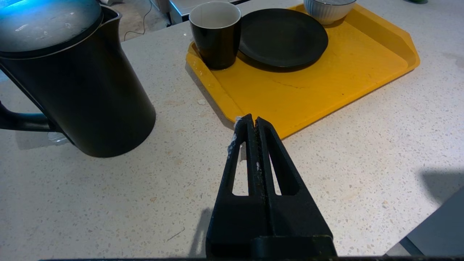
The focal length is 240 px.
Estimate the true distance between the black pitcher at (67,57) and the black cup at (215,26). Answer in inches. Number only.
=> 11.3
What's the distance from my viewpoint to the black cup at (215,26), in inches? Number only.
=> 18.0
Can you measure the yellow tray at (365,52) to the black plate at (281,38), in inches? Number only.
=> 7.2
